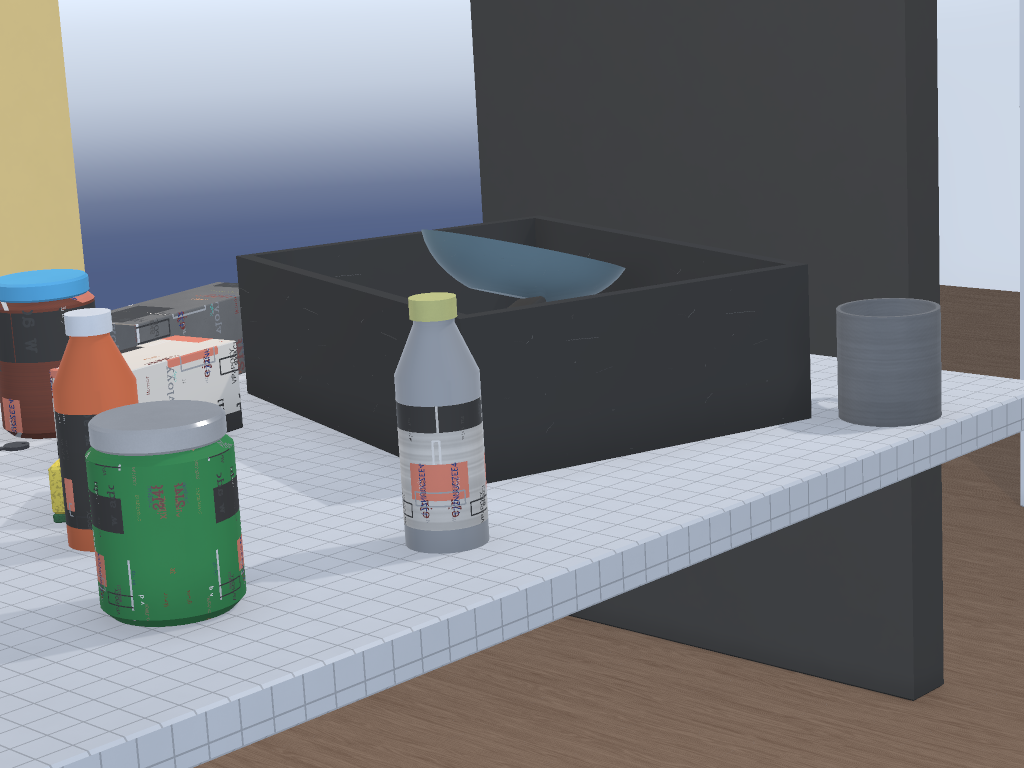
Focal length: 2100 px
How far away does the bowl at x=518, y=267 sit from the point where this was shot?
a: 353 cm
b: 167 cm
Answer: b
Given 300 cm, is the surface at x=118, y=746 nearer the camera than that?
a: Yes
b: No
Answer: a
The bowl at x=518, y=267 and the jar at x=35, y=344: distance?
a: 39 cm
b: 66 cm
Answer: a
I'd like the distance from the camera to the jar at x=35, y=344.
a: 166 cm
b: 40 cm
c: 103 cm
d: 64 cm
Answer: a
